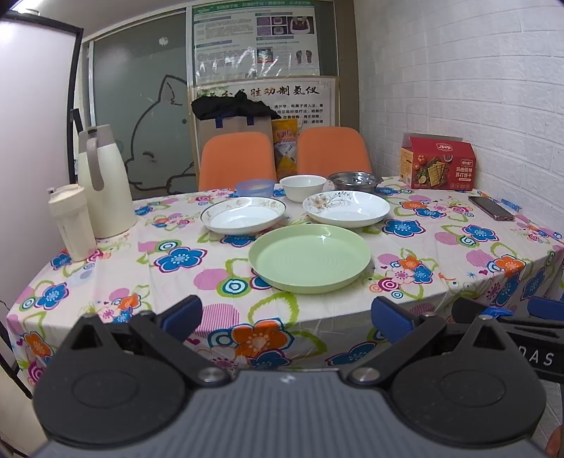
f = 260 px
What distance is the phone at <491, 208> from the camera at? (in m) approx. 0.53 meters
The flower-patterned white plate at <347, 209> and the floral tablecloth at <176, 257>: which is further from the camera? the flower-patterned white plate
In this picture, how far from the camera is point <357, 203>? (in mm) approx. 581 millimeters
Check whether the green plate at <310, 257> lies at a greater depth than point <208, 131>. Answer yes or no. no
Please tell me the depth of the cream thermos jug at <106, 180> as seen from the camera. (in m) approx. 0.46 meters
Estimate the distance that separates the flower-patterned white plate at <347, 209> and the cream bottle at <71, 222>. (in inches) approx. 23 inches
